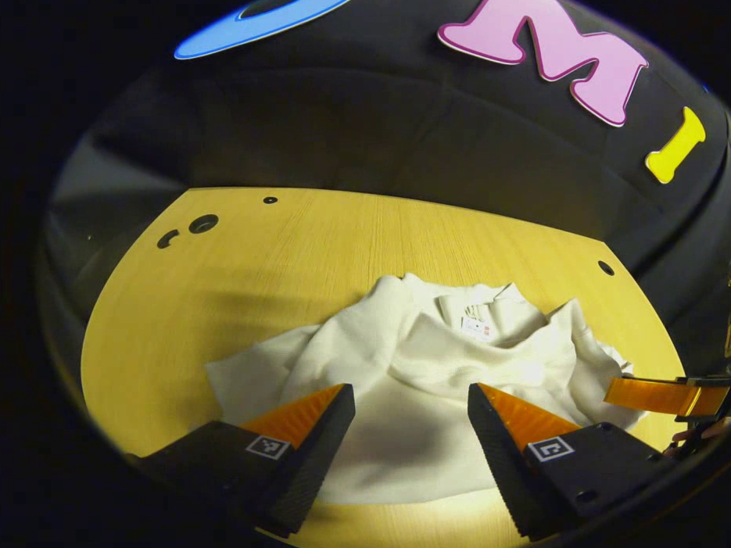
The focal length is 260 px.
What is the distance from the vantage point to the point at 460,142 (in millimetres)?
317

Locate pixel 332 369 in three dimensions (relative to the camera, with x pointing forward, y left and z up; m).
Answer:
(0.203, 0.032, -0.093)

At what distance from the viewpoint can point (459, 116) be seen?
0.907 ft

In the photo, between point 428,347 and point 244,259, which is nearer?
point 428,347

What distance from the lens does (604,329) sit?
0.26m

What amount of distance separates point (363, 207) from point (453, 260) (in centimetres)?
18.3

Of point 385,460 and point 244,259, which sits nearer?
point 385,460

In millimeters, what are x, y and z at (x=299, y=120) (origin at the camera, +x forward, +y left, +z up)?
(311, 116, 265)

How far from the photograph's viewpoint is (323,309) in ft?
0.92

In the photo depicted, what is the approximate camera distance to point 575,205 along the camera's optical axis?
0.38 meters

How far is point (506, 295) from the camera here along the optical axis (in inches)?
11.15

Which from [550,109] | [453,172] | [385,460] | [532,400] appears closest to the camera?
[385,460]

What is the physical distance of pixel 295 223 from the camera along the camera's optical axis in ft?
1.24

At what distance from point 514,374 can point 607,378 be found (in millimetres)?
118

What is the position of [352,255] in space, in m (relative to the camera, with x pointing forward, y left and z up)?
(0.341, 0.018, 0.029)

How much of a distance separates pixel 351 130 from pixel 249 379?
38.3cm

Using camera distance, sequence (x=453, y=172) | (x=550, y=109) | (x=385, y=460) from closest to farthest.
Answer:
(x=385, y=460)
(x=550, y=109)
(x=453, y=172)

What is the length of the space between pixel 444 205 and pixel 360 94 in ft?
0.93

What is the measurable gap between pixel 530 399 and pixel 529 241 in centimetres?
34.1

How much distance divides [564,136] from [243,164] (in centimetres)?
56.0

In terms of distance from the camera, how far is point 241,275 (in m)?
0.31

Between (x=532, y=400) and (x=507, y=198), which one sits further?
(x=507, y=198)

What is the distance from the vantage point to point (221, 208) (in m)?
0.40
